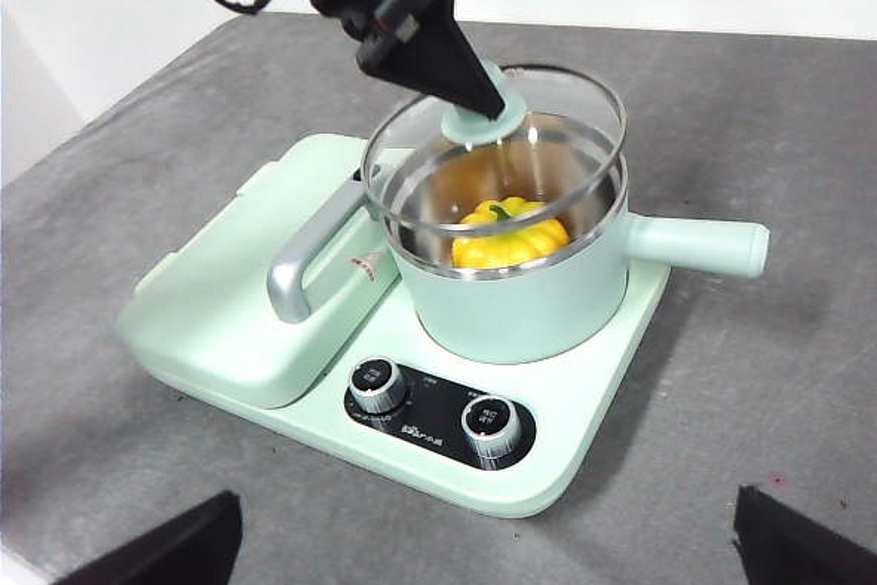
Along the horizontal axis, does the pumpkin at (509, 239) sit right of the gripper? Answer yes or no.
yes

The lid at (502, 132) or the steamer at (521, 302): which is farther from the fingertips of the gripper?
the lid

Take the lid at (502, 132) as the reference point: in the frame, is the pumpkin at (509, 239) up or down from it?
down

